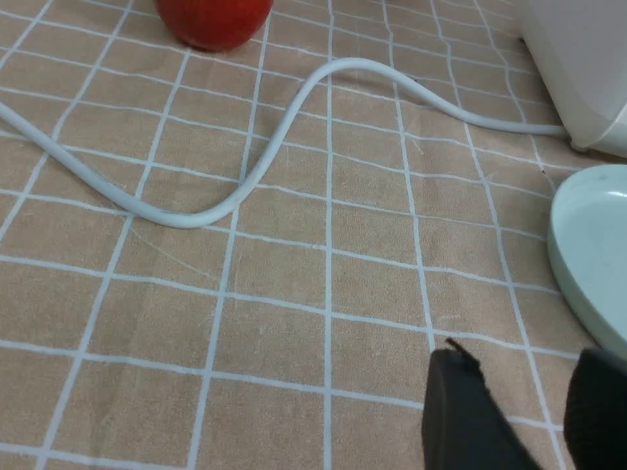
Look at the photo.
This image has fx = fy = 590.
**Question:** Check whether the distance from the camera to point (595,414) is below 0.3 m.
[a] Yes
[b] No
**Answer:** a

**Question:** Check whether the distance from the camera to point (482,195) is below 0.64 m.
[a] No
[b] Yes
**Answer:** b

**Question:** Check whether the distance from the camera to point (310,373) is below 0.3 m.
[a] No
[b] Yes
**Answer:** b

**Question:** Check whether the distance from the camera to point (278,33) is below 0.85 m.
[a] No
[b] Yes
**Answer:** b

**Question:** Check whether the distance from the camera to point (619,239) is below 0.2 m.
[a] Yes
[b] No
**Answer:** b

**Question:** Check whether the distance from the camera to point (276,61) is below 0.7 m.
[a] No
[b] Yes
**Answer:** b

